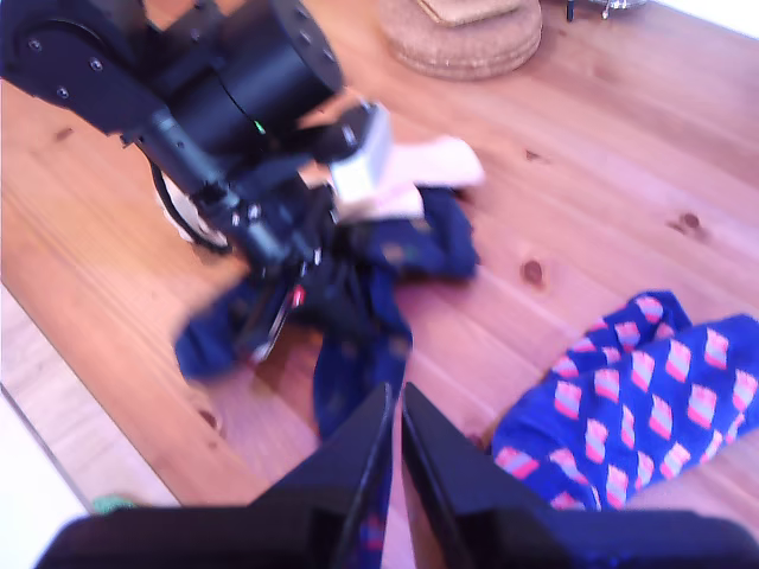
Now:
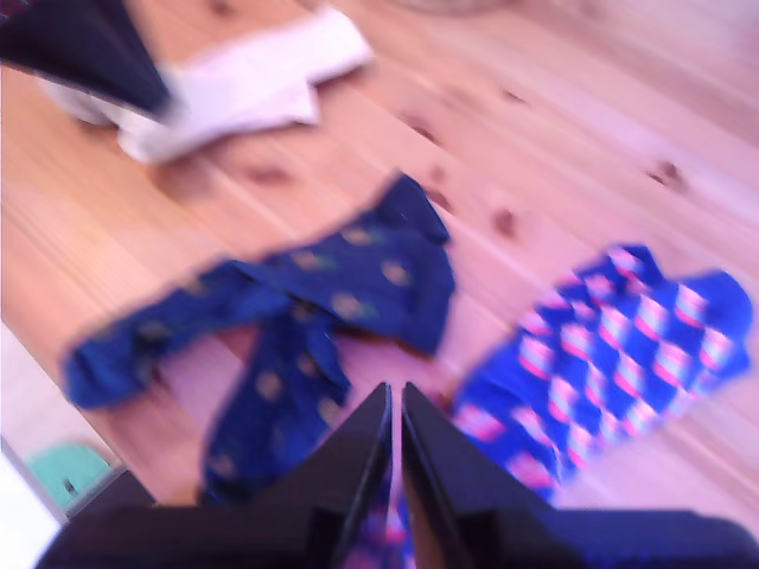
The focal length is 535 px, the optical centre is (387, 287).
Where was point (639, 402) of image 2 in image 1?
[675, 445]
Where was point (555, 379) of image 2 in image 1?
[590, 422]
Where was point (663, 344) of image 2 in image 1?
[695, 388]
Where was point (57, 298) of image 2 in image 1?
[120, 350]
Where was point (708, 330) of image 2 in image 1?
[740, 374]
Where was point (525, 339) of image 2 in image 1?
[559, 384]
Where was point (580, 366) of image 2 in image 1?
[614, 410]
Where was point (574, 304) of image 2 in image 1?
[606, 350]
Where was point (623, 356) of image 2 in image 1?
[656, 400]
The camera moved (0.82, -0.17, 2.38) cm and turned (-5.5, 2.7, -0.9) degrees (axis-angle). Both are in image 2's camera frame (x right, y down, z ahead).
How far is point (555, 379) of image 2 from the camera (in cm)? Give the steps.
In image 1: (590, 422)
Lens distortion: small
Without the rotation = (590, 422) rotated by (5.5, -2.7, 0.9) degrees = (556, 370)
Shift in y = 370 − 379 = -9 px, too small to triangulate
Depth ≈ 28.9 cm
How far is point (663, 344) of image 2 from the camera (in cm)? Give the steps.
In image 1: (695, 388)
Lens distortion: small
Without the rotation = (695, 388) rotated by (5.5, -2.7, 0.9) degrees = (657, 338)
Shift in x = 657 − 663 = -6 px, too small to triangulate
Depth ≈ 31.4 cm
